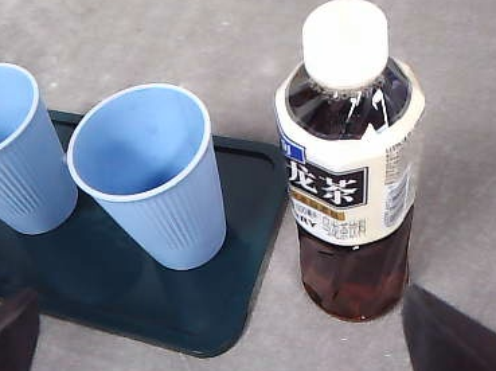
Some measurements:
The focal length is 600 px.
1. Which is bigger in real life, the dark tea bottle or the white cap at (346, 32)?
dark tea bottle
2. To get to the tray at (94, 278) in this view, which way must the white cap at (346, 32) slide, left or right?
left
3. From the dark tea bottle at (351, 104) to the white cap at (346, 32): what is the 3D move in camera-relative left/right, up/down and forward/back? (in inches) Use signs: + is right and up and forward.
(-0.2, 1.0, -0.4)
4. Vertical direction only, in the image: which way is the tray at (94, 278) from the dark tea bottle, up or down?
down
